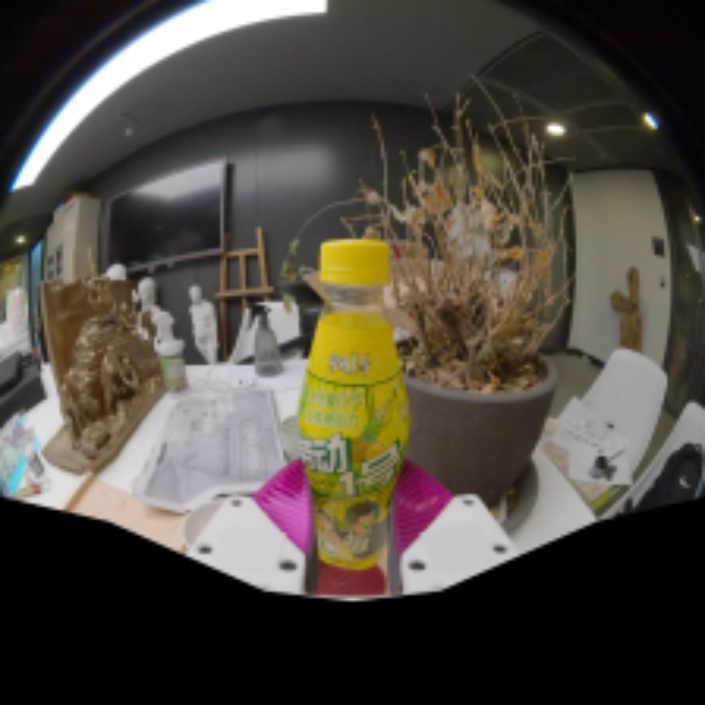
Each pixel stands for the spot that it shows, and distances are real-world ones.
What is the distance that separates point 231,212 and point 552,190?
12.355ft

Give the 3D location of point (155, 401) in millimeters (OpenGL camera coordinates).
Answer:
(-529, -133, -588)

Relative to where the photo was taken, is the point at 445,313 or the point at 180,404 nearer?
the point at 445,313

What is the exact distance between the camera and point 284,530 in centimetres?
7.7

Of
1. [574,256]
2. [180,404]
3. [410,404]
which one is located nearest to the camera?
[410,404]

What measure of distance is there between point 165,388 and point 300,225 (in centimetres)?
186.6

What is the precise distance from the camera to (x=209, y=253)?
78.56 inches

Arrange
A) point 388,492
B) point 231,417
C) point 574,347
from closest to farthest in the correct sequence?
point 388,492 < point 231,417 < point 574,347

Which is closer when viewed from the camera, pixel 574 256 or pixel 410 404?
pixel 410 404

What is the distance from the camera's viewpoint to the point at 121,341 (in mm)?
506

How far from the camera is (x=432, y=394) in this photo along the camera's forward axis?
234 mm

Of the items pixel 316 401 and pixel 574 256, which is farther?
pixel 574 256

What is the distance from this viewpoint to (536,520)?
0.26 meters

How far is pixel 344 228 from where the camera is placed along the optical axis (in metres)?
2.15

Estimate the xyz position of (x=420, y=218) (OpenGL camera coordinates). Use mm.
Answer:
(66, 131, -245)

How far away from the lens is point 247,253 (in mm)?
2065

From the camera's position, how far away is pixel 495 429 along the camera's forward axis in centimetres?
21.9

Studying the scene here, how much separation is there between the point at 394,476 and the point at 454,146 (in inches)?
120.33

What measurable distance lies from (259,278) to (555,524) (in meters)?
2.41

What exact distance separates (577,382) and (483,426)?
304.0 cm

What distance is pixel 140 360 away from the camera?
588mm

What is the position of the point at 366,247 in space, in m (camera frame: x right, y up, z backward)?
(0.005, 0.036, -0.090)

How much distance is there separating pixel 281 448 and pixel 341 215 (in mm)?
2128
